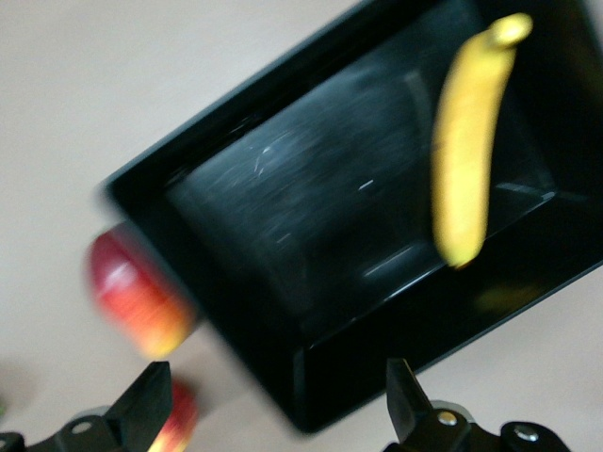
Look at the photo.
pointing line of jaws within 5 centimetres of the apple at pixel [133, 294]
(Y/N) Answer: N
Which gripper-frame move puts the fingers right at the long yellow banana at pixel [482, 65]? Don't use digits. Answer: Right by fourteen centimetres, then up by seventeen centimetres, then forward by twelve centimetres
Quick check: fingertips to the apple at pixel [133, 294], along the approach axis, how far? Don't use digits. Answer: Thirteen centimetres
